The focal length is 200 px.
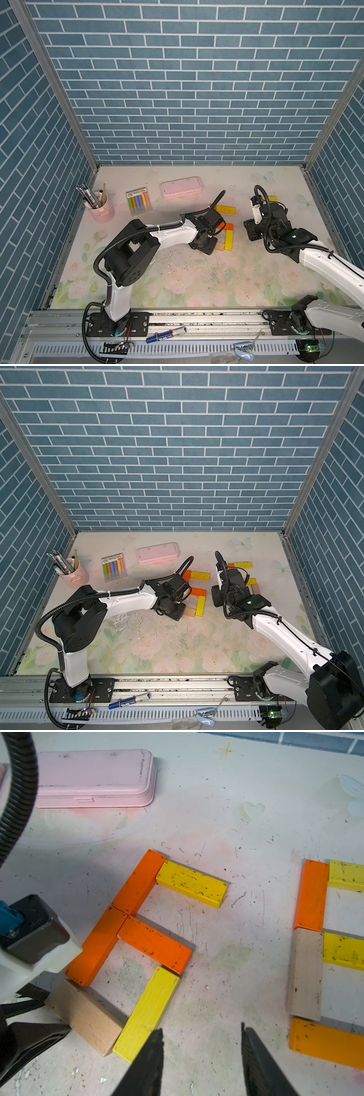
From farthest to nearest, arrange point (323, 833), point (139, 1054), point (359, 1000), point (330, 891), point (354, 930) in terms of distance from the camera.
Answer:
1. point (323, 833)
2. point (330, 891)
3. point (354, 930)
4. point (359, 1000)
5. point (139, 1054)

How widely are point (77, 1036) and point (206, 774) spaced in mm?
406

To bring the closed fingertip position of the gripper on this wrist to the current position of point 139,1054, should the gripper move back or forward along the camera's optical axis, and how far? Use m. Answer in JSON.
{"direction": "back", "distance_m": 0.017}

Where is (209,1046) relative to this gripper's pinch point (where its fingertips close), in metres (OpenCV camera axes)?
(0.022, 0.076, 0.117)

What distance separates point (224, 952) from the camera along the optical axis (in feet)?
0.798

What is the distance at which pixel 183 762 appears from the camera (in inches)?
14.77

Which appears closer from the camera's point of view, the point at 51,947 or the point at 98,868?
the point at 51,947

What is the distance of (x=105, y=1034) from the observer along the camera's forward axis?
218 mm

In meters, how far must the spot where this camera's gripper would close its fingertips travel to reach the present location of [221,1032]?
0.141

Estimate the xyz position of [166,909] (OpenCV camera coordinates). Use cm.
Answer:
(-1.9, -0.4, 27.4)

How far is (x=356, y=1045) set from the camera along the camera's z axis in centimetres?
18.0

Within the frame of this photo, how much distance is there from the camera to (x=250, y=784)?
33.8 centimetres

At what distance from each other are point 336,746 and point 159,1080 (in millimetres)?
531

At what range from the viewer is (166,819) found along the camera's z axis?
1.086 feet

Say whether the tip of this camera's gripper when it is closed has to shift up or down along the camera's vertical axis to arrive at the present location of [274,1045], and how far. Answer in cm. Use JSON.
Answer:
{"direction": "down", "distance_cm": 7.3}

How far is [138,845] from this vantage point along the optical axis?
1.046 ft

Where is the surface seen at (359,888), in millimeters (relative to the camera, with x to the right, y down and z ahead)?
(224, -30, 241)

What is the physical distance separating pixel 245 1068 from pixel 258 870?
24.1cm

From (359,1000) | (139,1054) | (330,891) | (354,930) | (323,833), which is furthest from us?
(323,833)

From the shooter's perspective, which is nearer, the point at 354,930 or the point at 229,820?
the point at 354,930

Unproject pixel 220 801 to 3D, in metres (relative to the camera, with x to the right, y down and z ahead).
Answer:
(0.064, -0.168, 0.331)

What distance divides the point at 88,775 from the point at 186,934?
279 mm

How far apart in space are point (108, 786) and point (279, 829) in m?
0.262

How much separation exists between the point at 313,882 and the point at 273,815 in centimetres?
12.4

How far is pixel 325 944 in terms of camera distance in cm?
21.7

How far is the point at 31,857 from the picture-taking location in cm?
33.6

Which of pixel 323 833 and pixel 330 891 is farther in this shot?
pixel 323 833
